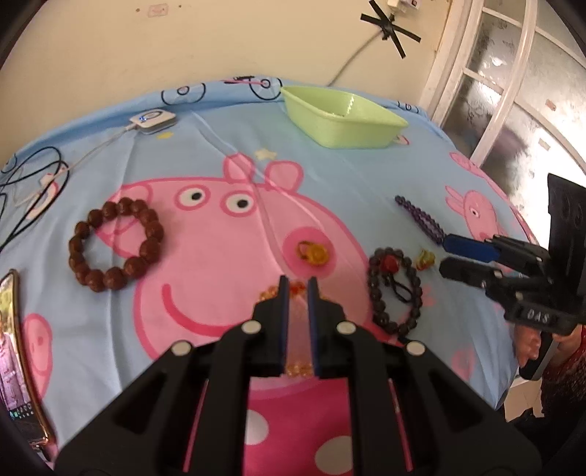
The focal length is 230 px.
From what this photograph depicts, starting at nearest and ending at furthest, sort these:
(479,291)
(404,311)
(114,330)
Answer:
1. (114,330)
2. (404,311)
3. (479,291)

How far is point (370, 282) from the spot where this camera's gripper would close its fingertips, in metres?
0.06

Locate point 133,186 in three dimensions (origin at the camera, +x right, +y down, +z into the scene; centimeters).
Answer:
(-16.8, -4.8, 18.6)

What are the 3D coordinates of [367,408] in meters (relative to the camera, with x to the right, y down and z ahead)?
(0.019, 0.046, 0.044)

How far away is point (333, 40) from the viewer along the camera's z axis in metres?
0.36

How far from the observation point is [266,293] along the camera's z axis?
5.54 inches

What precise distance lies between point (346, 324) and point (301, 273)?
8.0 cm

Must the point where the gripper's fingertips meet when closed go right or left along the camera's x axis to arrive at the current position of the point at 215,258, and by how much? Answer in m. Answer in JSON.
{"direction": "left", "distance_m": 0.057}

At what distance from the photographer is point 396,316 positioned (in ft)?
0.48

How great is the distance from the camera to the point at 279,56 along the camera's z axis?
352 millimetres

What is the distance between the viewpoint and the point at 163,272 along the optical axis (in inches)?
5.40

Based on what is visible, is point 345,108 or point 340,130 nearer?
point 340,130

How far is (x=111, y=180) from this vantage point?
0.609ft

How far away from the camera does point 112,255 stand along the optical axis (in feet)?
0.44

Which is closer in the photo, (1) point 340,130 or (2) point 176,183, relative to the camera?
(2) point 176,183

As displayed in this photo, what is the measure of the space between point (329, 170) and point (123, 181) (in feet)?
0.77

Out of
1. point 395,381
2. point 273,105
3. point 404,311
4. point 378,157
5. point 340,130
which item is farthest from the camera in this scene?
point 273,105

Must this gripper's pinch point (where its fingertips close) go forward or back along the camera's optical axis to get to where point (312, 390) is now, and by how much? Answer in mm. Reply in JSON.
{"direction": "back", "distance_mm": 24}

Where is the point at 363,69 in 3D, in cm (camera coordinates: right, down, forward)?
(17.0, -40.7, 44.0)

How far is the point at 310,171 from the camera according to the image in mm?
245

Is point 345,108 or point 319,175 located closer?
point 319,175

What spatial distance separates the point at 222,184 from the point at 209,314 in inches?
4.98

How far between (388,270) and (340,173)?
0.13m

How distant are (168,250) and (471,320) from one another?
26.6 cm

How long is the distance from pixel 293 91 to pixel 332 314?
37.9cm

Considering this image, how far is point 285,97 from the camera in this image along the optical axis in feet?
1.03

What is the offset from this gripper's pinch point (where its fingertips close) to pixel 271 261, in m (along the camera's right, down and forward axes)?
(-0.017, -0.014, 0.029)
